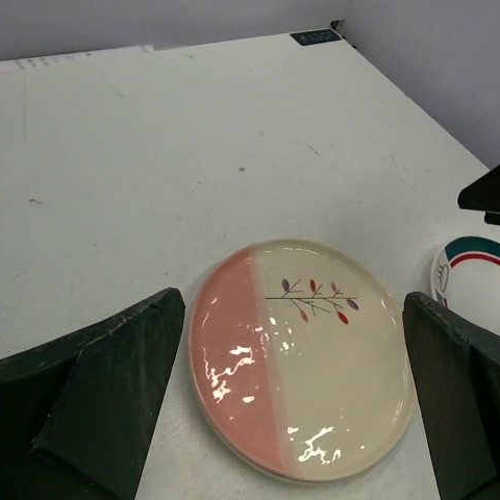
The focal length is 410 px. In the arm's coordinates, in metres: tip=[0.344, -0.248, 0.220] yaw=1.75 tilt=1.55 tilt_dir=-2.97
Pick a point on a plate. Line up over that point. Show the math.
Plate: pixel (483, 281)
Where the gripper would land: (199, 437)
Error right in the picture ≈ 0.318 m
Error up in the picture ≈ 0.210 m
Picture right, in the arm's axes = (cos(yaw), sin(yaw)) = (cos(1.75), sin(1.75)) = (-0.178, 0.984)
Picture up, in the arm's axes = (-sin(yaw), cos(yaw)) = (-0.984, -0.178)
Move = error right × picture right + error up × picture up = 0.318 × (-0.178, 0.984) + 0.210 × (-0.984, -0.178) = (-0.263, 0.276) m
Target = tip + move = (0.344, -0.248) + (-0.263, 0.276) = (0.081, 0.028) m
Distance to move = √((-0.263)² + 0.276²) = 0.381 m
Lined up before the move (within 0.02 m)? 0.381 ≥ 0.02, so no
